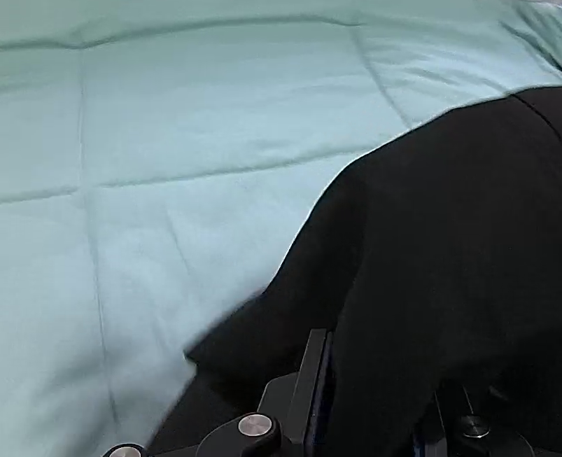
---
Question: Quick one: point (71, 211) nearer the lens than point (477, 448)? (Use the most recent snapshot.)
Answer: no

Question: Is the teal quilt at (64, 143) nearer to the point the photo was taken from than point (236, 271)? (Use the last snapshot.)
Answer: no

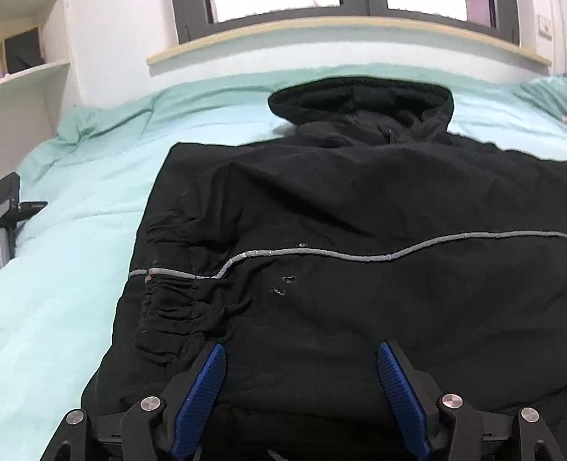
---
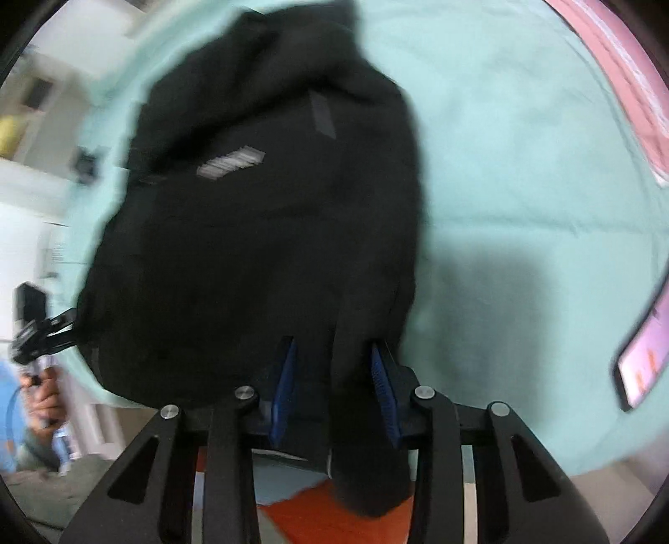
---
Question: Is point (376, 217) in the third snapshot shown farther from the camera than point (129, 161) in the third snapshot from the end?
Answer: no

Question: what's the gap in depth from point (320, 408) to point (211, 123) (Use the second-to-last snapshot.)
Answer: 0.453 m

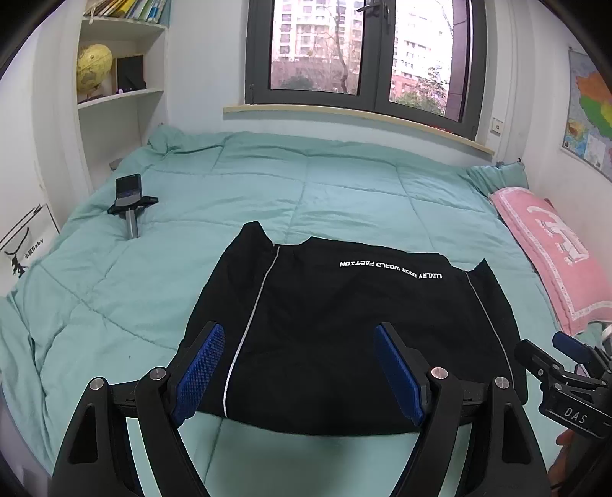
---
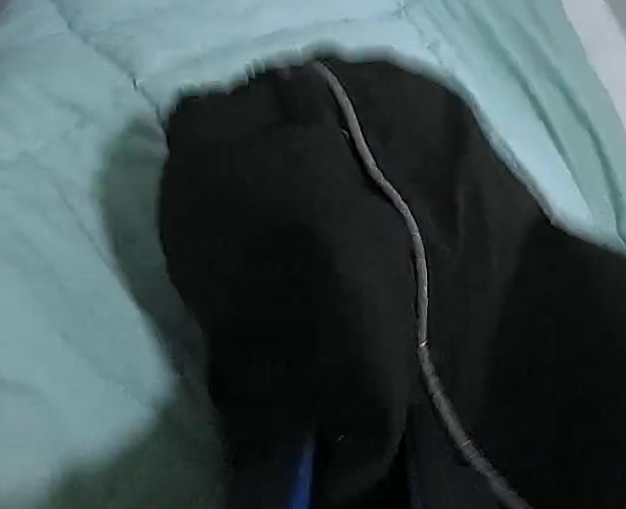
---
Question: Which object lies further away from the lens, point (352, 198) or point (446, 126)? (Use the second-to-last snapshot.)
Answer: point (446, 126)

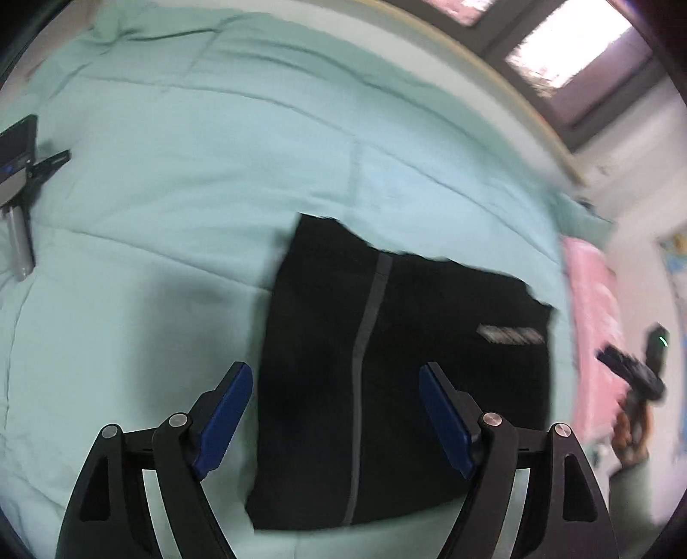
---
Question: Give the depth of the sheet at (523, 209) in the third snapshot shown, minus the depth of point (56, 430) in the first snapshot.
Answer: -0.091 m

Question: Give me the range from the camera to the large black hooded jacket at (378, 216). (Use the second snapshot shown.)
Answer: 0.175 m

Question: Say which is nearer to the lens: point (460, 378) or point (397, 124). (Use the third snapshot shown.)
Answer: point (460, 378)

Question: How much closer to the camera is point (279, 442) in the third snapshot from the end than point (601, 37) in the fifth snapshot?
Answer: 0.431 m

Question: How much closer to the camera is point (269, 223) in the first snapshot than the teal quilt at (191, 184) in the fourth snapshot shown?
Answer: 0.372 m

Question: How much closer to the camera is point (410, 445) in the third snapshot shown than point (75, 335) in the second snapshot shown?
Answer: 0.096 m

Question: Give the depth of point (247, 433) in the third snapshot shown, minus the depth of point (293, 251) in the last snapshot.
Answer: -0.233 m

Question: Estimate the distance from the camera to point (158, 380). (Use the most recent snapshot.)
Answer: 0.202 m

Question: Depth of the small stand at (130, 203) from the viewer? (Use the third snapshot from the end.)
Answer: 0.599 m

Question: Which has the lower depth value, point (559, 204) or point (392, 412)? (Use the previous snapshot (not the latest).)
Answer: point (392, 412)

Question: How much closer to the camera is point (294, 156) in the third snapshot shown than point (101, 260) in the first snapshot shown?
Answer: 0.139 m

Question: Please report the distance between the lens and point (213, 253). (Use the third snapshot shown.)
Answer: 0.225 m

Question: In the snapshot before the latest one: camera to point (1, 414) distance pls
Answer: 0.109 m

